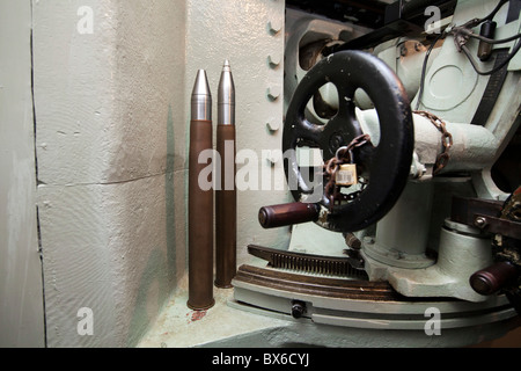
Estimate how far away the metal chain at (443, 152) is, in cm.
68.1
